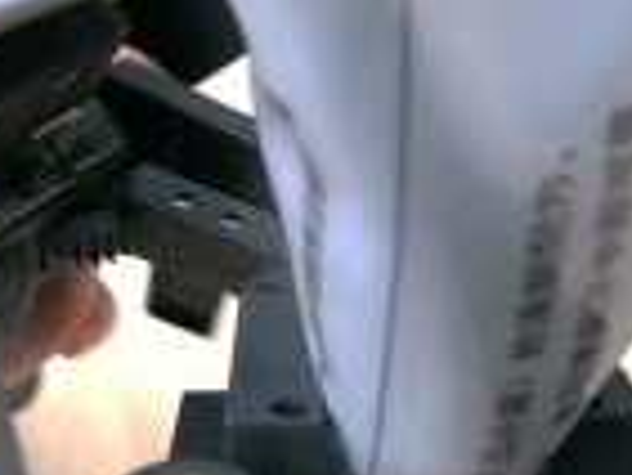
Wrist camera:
The camera is separated from the spot at (159, 181) by 194 millimeters.
Measured from the camera, the spot at (428, 365) is 62 millimeters away.
A string stretched from the spot at (562, 450) to the spot at (428, 365) would measure 23 millimeters.
The spot at (562, 450) lies at roughly 80 millimeters from the camera.
The camera's distance to the spot at (91, 320) comes out to 229 millimeters.
From the look of it, the spot at (47, 315) is 213 millimeters from the camera.
The actual distance between the spot at (91, 320) and the spot at (293, 436) is close to 159 millimeters.
In camera coordinates, the spot at (616, 432) has a depth of 81 millimeters.
